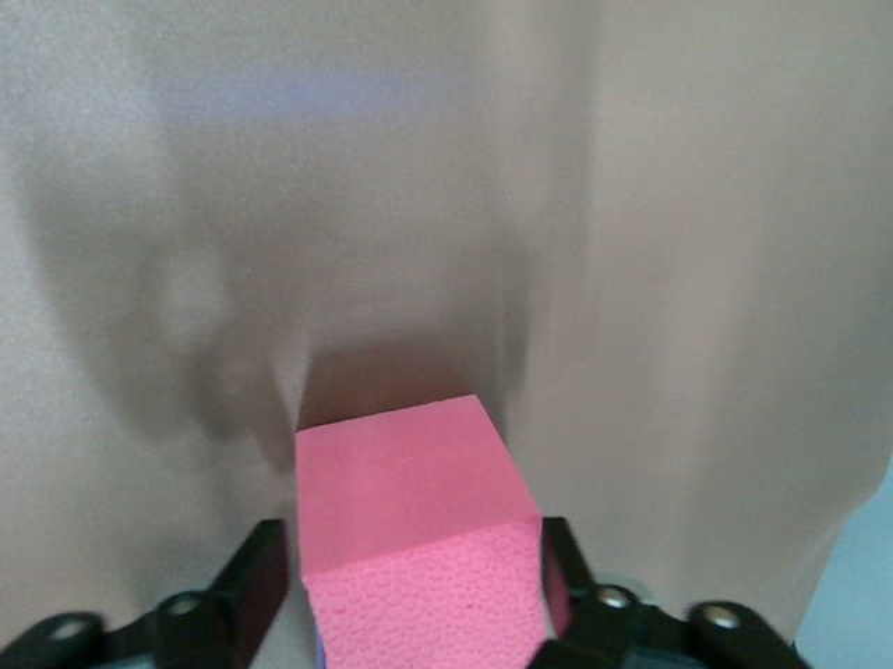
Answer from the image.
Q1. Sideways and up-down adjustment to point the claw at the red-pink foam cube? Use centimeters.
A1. Move the gripper 0.3cm to the right and 1.8cm up.

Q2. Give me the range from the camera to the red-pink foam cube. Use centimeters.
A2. Estimated at 13.2cm.

